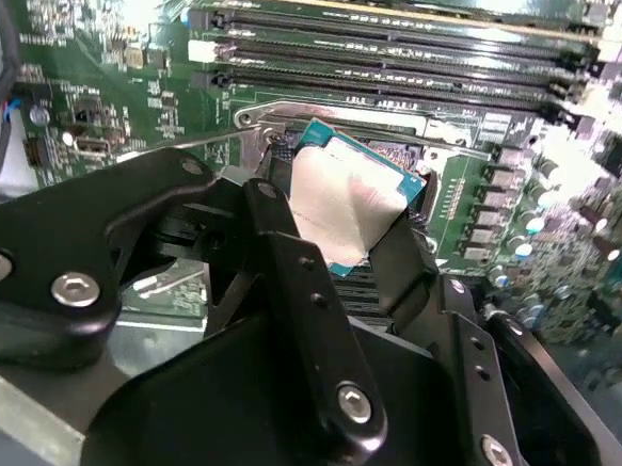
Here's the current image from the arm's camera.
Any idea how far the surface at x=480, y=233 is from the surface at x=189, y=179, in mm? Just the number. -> 152
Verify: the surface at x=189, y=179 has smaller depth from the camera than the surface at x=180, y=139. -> yes
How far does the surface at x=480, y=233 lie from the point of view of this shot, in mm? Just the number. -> 203
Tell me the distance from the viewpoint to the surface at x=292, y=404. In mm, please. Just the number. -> 64
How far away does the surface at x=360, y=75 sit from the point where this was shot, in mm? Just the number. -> 168
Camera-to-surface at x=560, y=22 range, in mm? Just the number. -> 158
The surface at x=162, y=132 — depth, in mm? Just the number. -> 183
